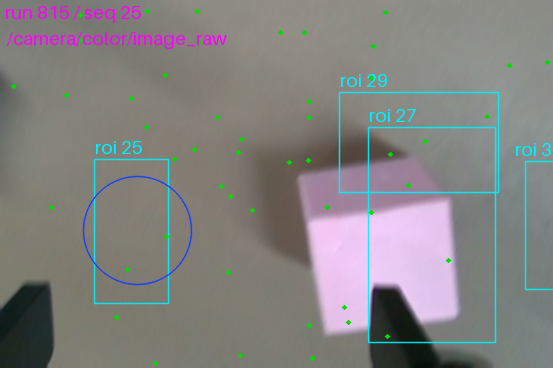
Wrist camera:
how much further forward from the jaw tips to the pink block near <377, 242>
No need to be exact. 78 millimetres.
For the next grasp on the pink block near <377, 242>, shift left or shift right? Right.
